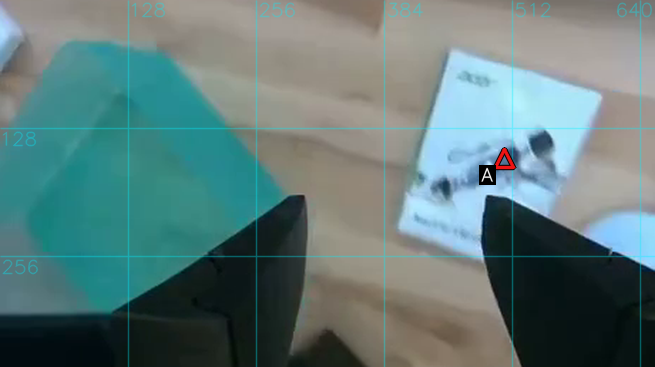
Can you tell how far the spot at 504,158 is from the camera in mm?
264

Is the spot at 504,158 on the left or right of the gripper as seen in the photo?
right

